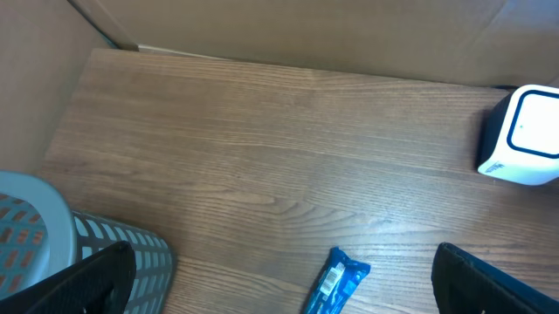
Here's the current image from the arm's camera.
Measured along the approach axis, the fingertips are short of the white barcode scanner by 288 mm.
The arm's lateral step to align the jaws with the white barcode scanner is 331 mm to the right.
